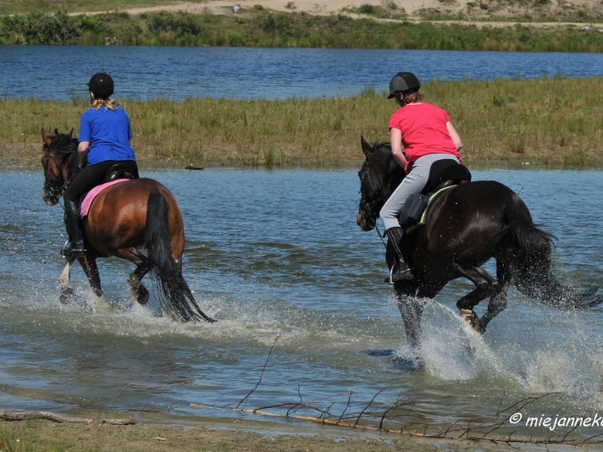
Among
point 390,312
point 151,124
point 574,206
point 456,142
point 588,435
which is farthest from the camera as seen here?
point 151,124

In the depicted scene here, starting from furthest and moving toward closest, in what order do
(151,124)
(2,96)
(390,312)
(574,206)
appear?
(2,96) → (151,124) → (574,206) → (390,312)

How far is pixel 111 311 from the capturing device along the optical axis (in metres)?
19.4

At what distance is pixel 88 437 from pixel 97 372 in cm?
392

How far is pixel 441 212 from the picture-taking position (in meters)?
14.8

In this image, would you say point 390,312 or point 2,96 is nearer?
point 390,312

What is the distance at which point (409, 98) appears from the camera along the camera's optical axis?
15.8 m

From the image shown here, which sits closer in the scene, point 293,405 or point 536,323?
point 293,405

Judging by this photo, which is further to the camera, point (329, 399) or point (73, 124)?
point (73, 124)

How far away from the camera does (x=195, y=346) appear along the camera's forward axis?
54.4 feet

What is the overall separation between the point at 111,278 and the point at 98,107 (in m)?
4.82

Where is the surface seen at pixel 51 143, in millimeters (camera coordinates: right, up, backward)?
(-2675, 883, -20385)

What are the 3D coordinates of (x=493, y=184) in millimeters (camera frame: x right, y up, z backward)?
(1462, 313, -14526)

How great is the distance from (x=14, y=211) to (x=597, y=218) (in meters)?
8.88

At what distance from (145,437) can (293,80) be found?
220 ft

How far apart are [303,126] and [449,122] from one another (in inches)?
1067

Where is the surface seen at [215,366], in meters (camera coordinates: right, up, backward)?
(-0.69, -1.13, -15.40)

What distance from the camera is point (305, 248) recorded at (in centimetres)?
2477

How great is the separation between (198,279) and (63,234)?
4.89 meters

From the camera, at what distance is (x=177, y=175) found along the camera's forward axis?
35790 mm

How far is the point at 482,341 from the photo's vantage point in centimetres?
1489

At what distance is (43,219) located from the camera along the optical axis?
28.7m

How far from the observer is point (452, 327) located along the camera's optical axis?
18.2m
